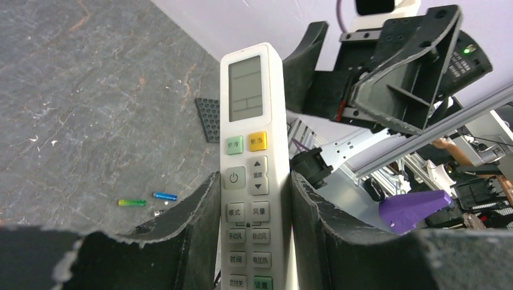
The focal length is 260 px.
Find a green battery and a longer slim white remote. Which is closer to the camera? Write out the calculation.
Green battery: at (123, 202), depth ≈ 42.4 cm
Longer slim white remote: at (257, 265), depth ≈ 12.0 cm
Compare the depths: 12.0 < 42.4
Closer: longer slim white remote
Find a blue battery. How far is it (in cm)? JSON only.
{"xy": [161, 196], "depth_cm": 46.6}
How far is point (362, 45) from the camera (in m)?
0.263
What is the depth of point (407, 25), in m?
0.224
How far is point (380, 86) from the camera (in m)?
0.169
